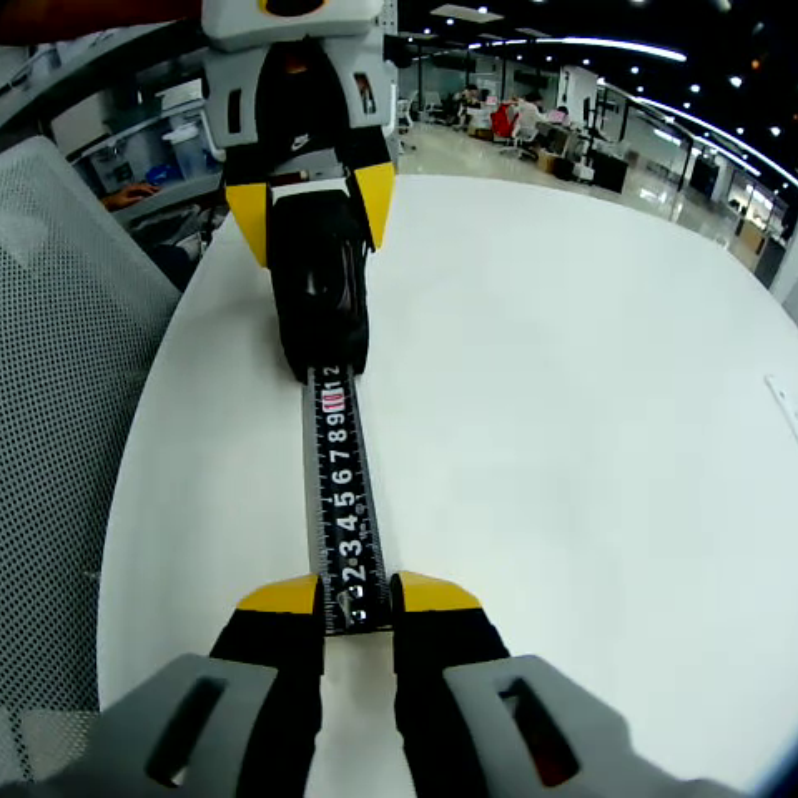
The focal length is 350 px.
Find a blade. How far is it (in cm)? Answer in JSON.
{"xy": [341, 482], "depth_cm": 13.8}
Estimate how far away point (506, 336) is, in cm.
20.8
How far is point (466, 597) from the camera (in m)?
0.086
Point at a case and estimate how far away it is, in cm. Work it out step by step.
Pixel: (325, 301)
Endpoints: (272, 291), (365, 279)
Apparent span = sqrt((365 - 272)**2 + (291 - 279)**2) = 94 px
True span ~ 4.5 cm
Distance = focal length * true span / apparent span = 350 * 4.5 / 94 = 16.8 cm
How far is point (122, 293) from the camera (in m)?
0.215
